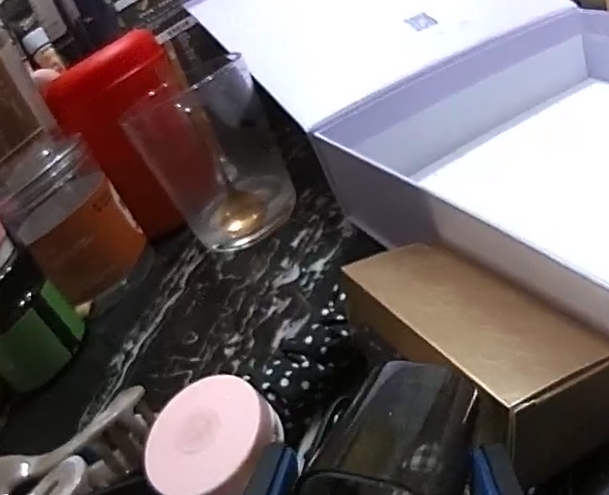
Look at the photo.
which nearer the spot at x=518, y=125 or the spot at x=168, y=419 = spot at x=168, y=419
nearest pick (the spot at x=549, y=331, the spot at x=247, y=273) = spot at x=549, y=331
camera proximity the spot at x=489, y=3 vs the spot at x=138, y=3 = spot at x=489, y=3
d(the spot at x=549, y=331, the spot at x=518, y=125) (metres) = 0.23
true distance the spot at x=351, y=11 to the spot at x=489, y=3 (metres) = 0.10
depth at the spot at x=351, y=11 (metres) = 0.35
